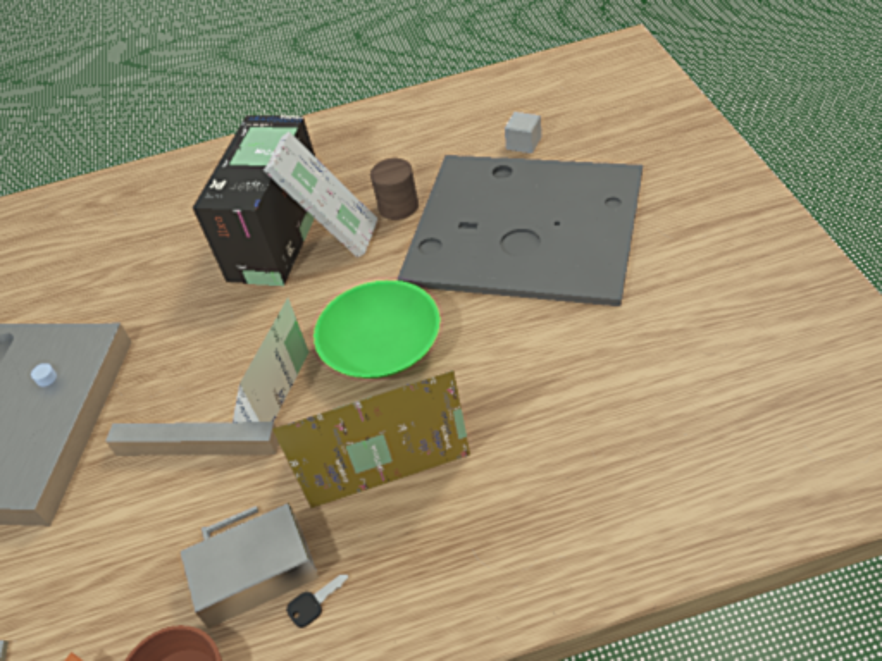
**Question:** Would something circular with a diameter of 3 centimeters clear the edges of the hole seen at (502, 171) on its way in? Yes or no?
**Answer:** no

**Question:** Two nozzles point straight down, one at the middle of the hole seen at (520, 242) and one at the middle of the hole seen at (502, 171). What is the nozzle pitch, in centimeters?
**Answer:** approx. 9 centimeters

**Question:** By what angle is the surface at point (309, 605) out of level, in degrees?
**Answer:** approx. 1 deg

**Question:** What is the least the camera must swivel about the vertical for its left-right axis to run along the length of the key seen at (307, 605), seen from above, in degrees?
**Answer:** approx. 38 deg

